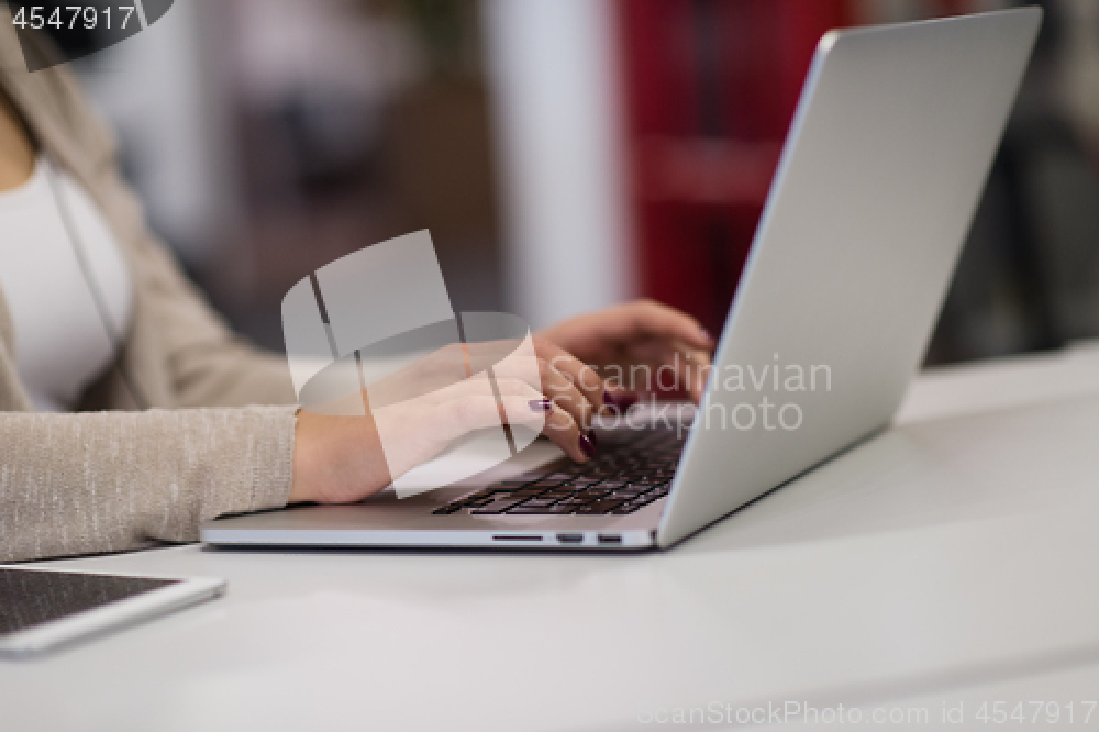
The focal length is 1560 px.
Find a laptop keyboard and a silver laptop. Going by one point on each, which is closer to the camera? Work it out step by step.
Laptop keyboard: at (587, 482), depth ≈ 79.9 cm
Silver laptop: at (783, 313), depth ≈ 69.8 cm
Compare the depths: 69.8 < 79.9
Answer: silver laptop
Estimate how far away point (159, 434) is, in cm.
79.6
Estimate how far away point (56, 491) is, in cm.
78.2
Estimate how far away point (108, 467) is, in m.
0.79
